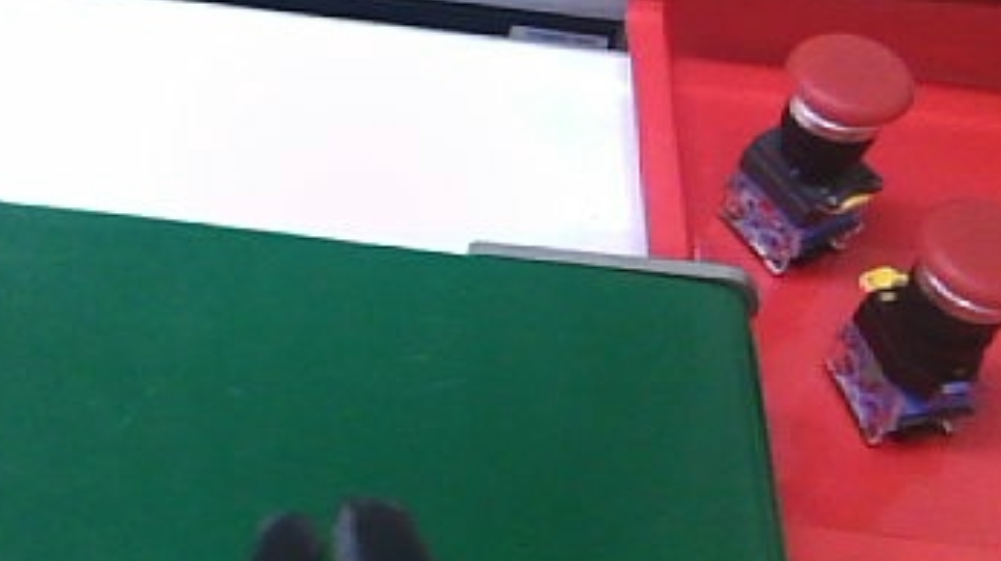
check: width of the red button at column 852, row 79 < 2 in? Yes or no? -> yes
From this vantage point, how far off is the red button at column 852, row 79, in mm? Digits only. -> 431
